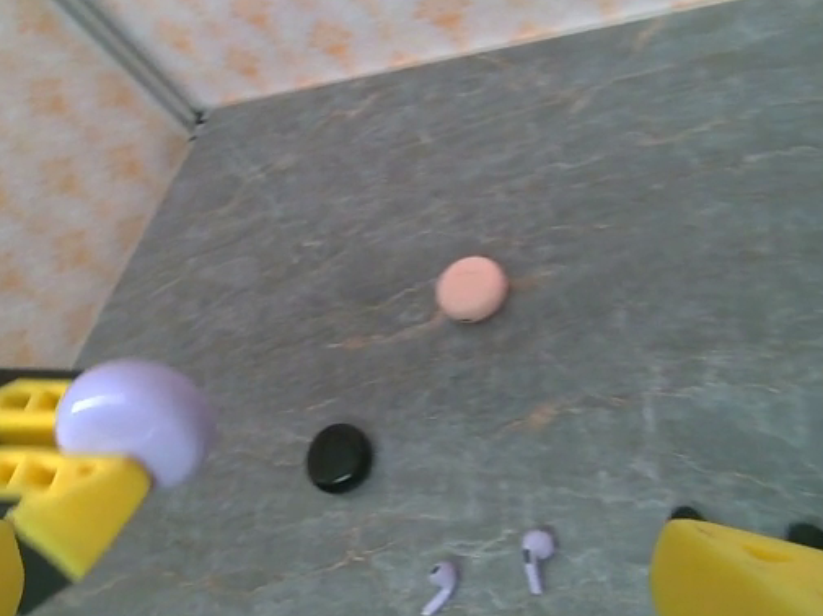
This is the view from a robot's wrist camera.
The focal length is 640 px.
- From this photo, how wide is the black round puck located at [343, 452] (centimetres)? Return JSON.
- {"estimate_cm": 4.7}
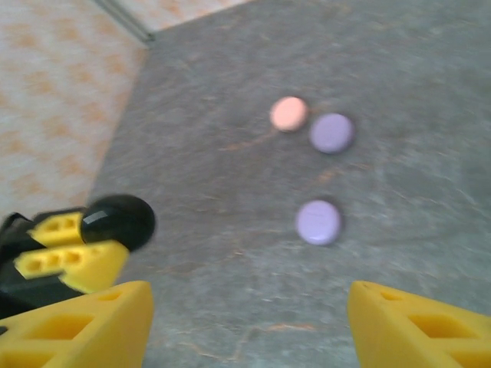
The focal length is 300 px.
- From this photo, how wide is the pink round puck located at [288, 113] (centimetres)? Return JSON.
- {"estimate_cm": 5.2}
